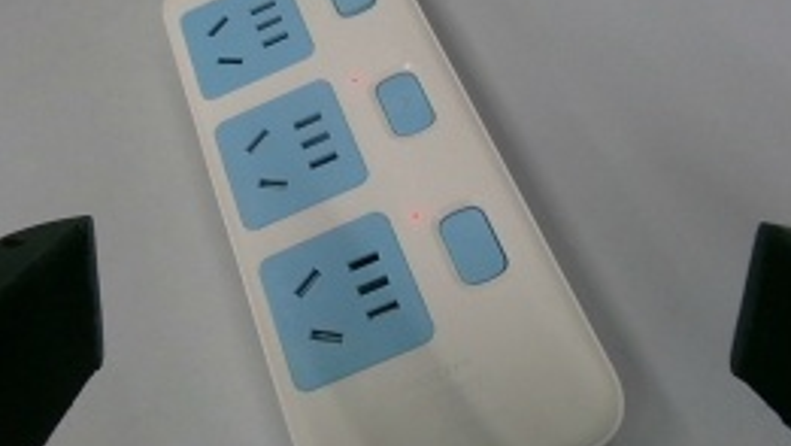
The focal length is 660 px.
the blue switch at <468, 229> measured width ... 1.1 cm
